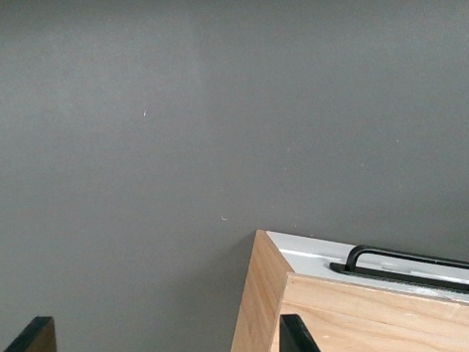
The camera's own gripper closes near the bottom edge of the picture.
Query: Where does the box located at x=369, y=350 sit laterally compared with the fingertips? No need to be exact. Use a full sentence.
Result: The side offset from the fingertips to the box located at x=369, y=350 works out to 20 centimeters right.
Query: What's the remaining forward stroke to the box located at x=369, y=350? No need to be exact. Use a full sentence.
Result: In the gripper's forward direction, the gap from the tips to the box located at x=369, y=350 measures 25 centimeters.
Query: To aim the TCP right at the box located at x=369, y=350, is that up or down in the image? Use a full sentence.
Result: In my own camera frame, to point at the box located at x=369, y=350 I have to go down.
